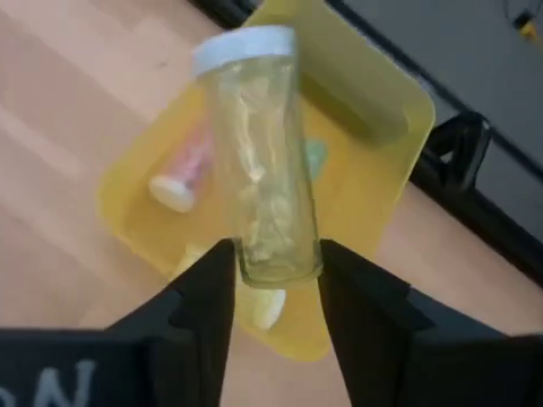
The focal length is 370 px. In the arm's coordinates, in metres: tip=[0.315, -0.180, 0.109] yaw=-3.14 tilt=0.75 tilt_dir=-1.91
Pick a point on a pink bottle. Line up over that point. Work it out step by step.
Pink bottle: pixel (184, 174)
Where the gripper would land: (273, 265)
Error right in the image ≈ -0.015 m
Error up in the image ≈ 0.067 m
Image right, in the arm's axes = (cos(yaw), sin(yaw)) = (cos(-3.14), sin(-3.14)) = (-1.000, -0.002)
Image up, in the arm's axes = (-sin(yaw), cos(yaw)) = (0.002, -1.000)
Move = error right × image right + error up × image up = -0.015 × (-1.000, -0.002) + 0.067 × (0.002, -1.000) = (0.015, -0.067) m
Target = tip + move = (0.315, -0.180) + (0.015, -0.067) = (0.330, -0.247) m
Length of the move = √(0.015² + (-0.067)²) = 0.069 m
Already lined up (within 0.02 m)? 0.069 ≥ 0.02, so no
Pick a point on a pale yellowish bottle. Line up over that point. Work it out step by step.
Pale yellowish bottle: pixel (257, 159)
Where the gripper would land: (273, 265)
Error right in the image ≈ -0.011 m
Error up in the image ≈ 0.026 m
Image right, in the arm's axes = (cos(yaw), sin(yaw)) = (cos(-3.14), sin(-3.14)) = (-1.000, -0.002)
Image up, in the arm's axes = (-sin(yaw), cos(yaw)) = (0.002, -1.000)
Move = error right × image right + error up × image up = -0.011 × (-1.000, -0.002) + 0.026 × (0.002, -1.000) = (0.011, -0.026) m
Target = tip + move = (0.315, -0.180) + (0.011, -0.026) = (0.326, -0.206) m
Length of the move = √(0.011² + (-0.026)²) = 0.028 m
Already lined up (within 0.02 m)? 0.028 ≥ 0.02, so no
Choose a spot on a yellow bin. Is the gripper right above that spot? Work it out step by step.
Yellow bin: pixel (376, 126)
Where the gripper would land: (273, 265)
Error right in the image ≈ 0.124 m
Error up in the image ≈ 0.126 m
Image right, in the arm's axes = (cos(yaw), sin(yaw)) = (cos(-3.14), sin(-3.14)) = (-1.000, -0.002)
Image up, in the arm's axes = (-sin(yaw), cos(yaw)) = (0.002, -1.000)
Move = error right × image right + error up × image up = 0.124 × (-1.000, -0.002) + 0.126 × (0.002, -1.000) = (-0.124, -0.126) m
Target = tip + move = (0.315, -0.180) + (-0.124, -0.126) = (0.191, -0.306) m
Length of the move = √((-0.124)² + (-0.126)²) = 0.177 m
Lined up (within 0.02 m)? 0.177 ≥ 0.02, so no
